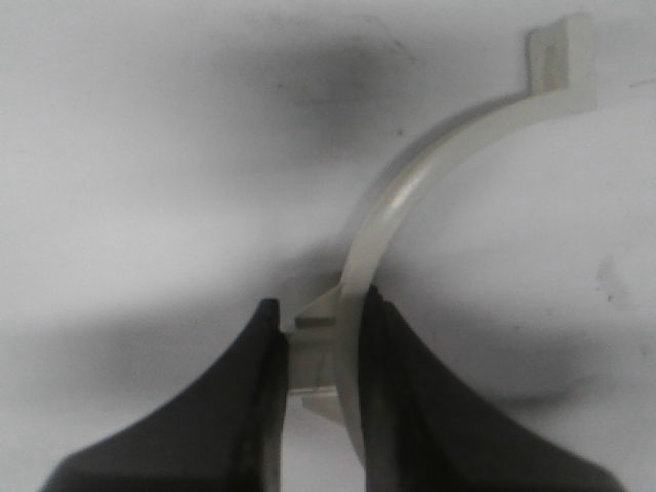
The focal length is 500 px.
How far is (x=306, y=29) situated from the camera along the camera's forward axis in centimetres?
12.4

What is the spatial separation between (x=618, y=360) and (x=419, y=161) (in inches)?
3.33

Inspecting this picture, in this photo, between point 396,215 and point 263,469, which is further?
point 396,215

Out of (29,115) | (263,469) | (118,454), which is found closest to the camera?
(118,454)

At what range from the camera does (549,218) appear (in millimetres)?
137

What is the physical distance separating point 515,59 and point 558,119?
1.9 cm

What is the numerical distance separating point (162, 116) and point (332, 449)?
10.1cm

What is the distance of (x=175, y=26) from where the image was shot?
12.2cm

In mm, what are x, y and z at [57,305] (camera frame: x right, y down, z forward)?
(-70, 21, 130)

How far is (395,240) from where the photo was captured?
0.441ft

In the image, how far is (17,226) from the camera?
0.414 feet

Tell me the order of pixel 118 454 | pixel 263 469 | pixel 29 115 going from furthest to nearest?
pixel 29 115 > pixel 263 469 > pixel 118 454

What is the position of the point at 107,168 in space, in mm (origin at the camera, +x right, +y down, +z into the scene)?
(-55, -14, 126)

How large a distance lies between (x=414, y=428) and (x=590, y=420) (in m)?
0.099

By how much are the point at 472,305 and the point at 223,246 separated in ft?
0.228

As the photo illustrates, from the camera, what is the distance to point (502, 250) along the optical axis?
0.138 metres

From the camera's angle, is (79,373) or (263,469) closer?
(263,469)

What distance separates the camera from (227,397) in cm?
7.9

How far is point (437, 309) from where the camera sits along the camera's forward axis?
0.139 meters

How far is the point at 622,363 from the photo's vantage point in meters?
0.146

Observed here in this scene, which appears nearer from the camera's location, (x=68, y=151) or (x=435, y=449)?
(x=435, y=449)

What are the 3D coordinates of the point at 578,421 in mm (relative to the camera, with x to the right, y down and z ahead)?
(73, 58, 148)

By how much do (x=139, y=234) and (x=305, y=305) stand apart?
0.154 ft
